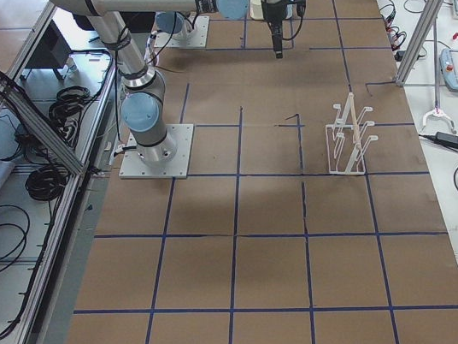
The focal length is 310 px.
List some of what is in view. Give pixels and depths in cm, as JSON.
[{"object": "white wire cup rack", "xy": [343, 158], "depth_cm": 120.2}, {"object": "aluminium frame post", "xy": [432, 9], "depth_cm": 110.0}, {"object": "black power adapter", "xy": [442, 138], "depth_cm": 133.7}, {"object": "green handled reacher grabber", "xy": [437, 111], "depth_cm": 140.4}]
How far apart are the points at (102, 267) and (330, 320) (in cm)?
73.6
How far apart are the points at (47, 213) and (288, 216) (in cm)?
156.1
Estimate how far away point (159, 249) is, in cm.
104.3
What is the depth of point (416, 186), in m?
1.150
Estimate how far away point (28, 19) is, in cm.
162.5
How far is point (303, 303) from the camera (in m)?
0.954
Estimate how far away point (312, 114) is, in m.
1.332
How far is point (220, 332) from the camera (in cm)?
91.6
